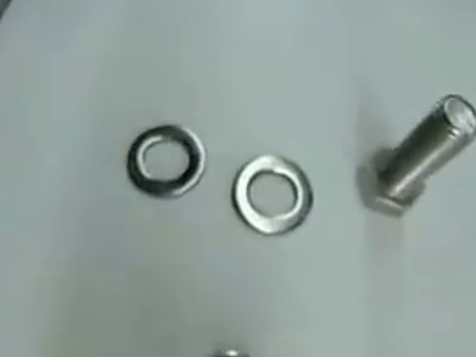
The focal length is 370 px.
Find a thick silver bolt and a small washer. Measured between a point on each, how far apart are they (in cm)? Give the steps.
Thick silver bolt: pixel (448, 128), depth ≈ 9.9 cm
Small washer: pixel (270, 224), depth ≈ 15.3 cm
Difference in the image plane ≈ 6.1 cm
Depth difference = 15.3 − 9.9 = 5.4 cm
Total distance = √(difference in the image plane² + depth difference²) = √(6.1² + 5.4²) = 8.1 cm
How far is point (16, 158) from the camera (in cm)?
16.7
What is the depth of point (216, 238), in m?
0.152
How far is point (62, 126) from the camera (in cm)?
17.1
